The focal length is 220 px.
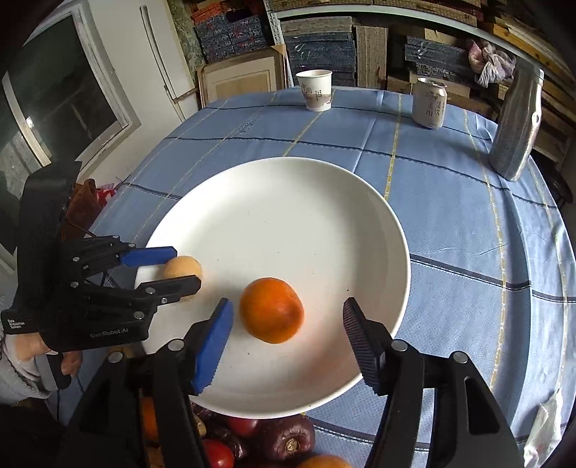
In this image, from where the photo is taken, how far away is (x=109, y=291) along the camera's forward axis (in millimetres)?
112

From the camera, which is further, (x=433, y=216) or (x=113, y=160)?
(x=113, y=160)

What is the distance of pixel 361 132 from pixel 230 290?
0.318m

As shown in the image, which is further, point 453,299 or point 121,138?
point 121,138

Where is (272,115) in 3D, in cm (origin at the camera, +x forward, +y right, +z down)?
(44.0, -3.3, -26.3)

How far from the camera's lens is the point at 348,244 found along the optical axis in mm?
201

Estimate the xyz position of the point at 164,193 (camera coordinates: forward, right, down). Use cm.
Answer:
(33.7, -21.1, -7.2)

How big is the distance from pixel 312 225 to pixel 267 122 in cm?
30.1

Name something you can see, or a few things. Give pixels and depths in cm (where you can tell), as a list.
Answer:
- orange [272,310]: 13.8 cm
- tall grey bottle [515,122]
- blue checked tablecloth [450,216]: 20.7 cm

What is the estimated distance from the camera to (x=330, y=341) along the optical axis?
0.152 meters

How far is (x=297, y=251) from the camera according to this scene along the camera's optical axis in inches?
8.23

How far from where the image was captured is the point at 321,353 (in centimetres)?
14.7

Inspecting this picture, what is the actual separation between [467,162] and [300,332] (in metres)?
0.349

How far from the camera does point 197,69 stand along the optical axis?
115.8cm

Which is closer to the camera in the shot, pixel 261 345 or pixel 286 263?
pixel 261 345

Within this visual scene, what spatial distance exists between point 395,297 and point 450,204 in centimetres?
16.4

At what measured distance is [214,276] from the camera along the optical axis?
209mm

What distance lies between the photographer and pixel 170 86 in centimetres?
109.1
